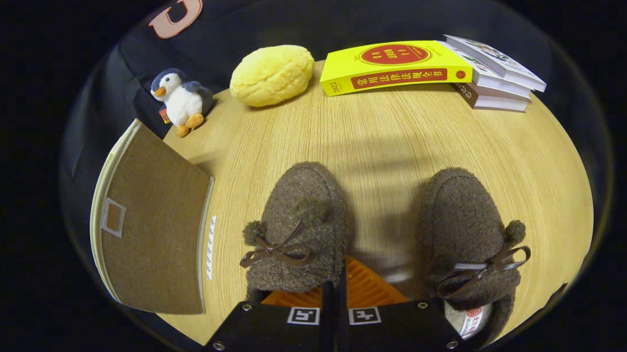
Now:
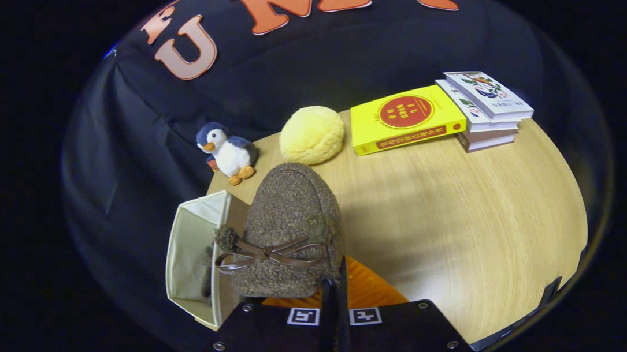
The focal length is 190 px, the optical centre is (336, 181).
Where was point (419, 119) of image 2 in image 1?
[412, 60]
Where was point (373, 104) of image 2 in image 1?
[355, 49]
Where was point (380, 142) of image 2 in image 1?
[357, 79]
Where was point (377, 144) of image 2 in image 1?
[352, 81]
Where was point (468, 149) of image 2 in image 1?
[474, 104]
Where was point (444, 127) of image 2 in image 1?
[444, 71]
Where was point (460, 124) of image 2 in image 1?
[465, 73]
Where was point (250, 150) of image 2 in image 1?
[204, 97]
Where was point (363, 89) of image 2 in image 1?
[348, 41]
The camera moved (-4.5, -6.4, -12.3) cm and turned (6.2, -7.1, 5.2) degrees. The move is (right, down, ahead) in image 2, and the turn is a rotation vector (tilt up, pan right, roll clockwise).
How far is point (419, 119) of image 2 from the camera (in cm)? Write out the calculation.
Same point in image 1: (412, 60)
Lens distortion: too large to triangulate
Depth by eye ~ 36.7 cm
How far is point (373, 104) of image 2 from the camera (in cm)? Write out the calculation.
Same point in image 1: (355, 49)
Lens distortion: too large to triangulate
Depth by eye ~ 47.1 cm
